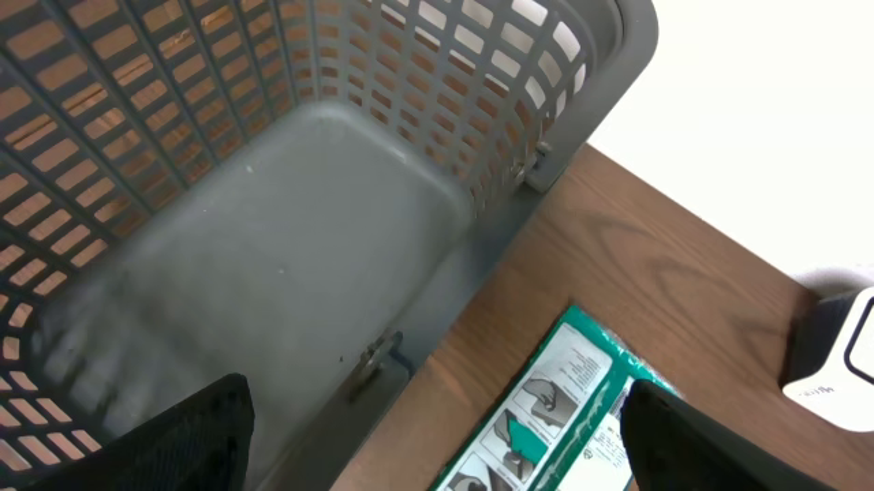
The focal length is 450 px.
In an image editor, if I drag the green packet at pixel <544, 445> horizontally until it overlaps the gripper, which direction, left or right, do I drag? left
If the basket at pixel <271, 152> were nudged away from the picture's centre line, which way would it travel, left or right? left
